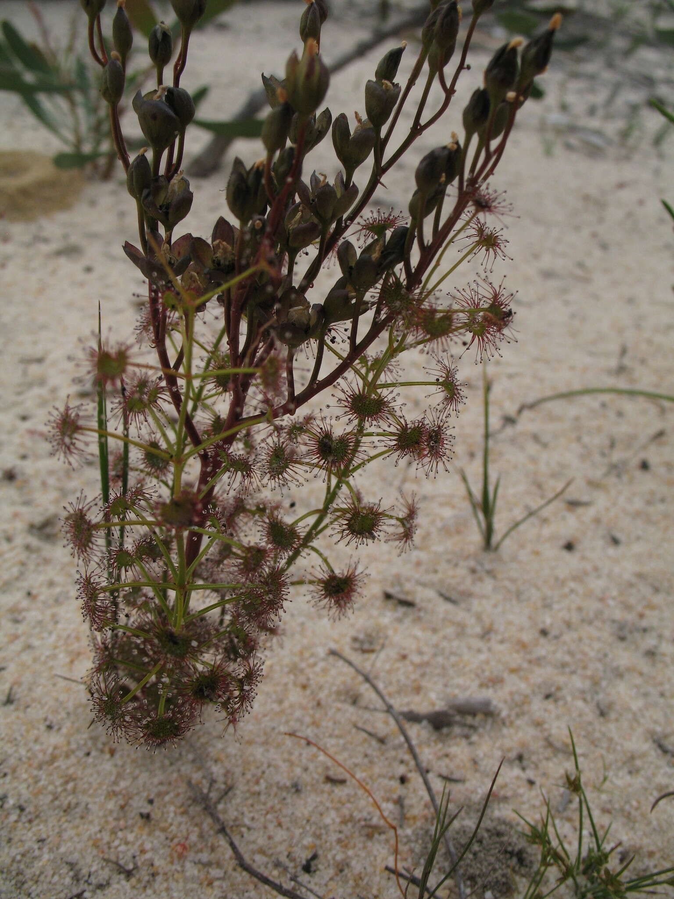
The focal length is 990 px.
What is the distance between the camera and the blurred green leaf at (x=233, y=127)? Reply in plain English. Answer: The estimated depth of the blurred green leaf at (x=233, y=127) from the camera is 8.7 inches.
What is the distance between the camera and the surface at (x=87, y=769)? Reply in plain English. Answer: The estimated depth of the surface at (x=87, y=769) from the camera is 4.7 inches.
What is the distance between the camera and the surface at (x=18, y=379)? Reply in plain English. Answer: The estimated depth of the surface at (x=18, y=379) from the camera is 6.9 inches.
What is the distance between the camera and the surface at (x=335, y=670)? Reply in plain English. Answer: The estimated depth of the surface at (x=335, y=670) from the camera is 5.3 inches.
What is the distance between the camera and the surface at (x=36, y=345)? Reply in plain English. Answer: The estimated depth of the surface at (x=36, y=345) from the camera is 7.3 inches.
